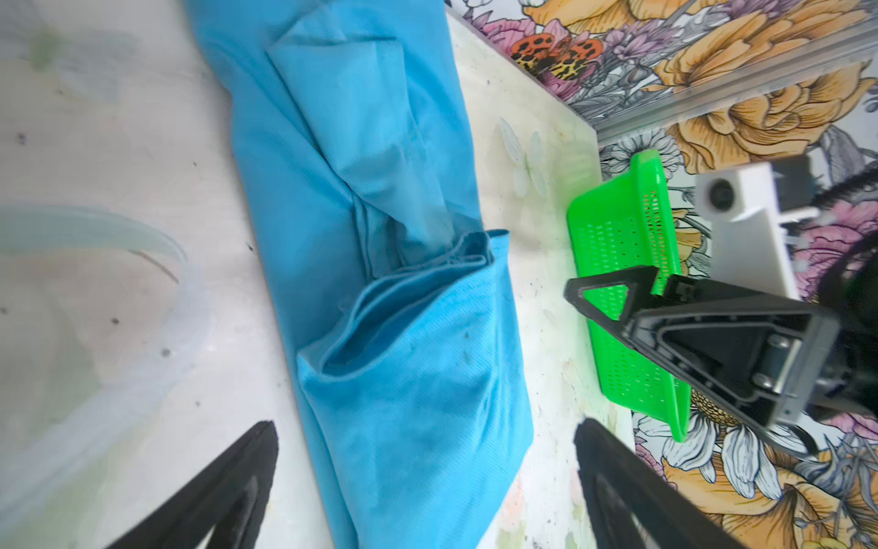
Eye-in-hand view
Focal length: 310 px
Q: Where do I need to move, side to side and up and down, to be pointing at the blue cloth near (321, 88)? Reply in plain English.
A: To face the blue cloth head-on, the hand should translate 5.6 cm to the left and 9.3 cm up.
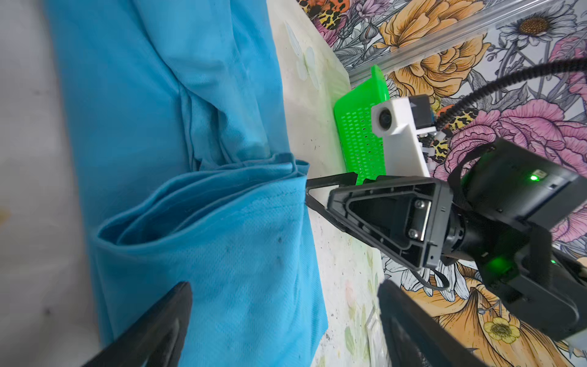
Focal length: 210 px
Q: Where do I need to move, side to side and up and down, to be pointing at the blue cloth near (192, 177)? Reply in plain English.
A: To face the blue cloth head-on, the hand should translate 5.0 cm to the left and 3.9 cm up.
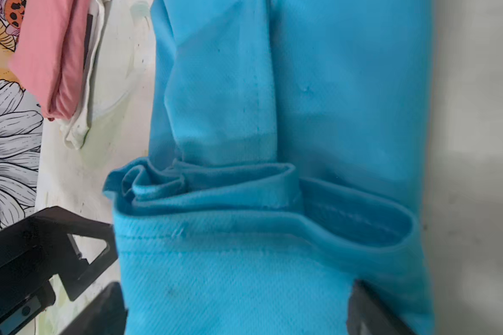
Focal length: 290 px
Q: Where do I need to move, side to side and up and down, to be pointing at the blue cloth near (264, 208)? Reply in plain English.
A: To face the blue cloth head-on, the hand should translate 1.0 cm to the right and 1.6 cm up.
